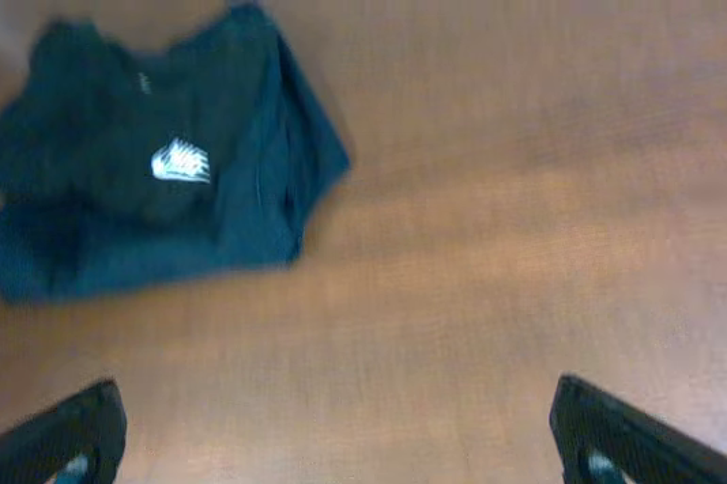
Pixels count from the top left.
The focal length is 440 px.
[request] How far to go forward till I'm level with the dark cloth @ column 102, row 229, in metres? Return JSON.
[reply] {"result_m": 0.232}
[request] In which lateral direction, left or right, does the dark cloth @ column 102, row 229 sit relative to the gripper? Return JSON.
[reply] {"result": "left"}
